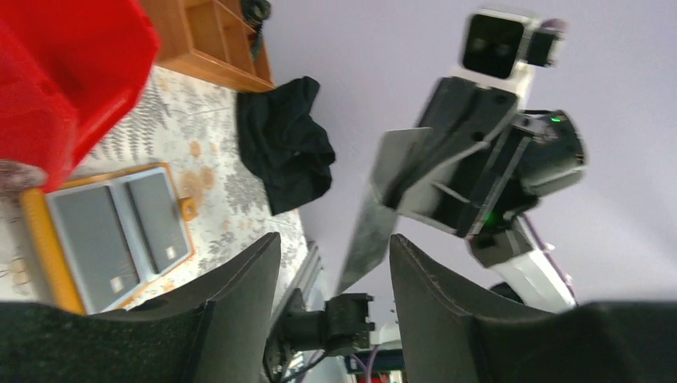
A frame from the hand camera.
L/R offset from the gripper to the red plastic bin at column 78, row 44: left 19.4 cm
forward gap from the jaw tips along the gripper's pointing direction to the red plastic bin at column 78, row 44: 16.7 cm
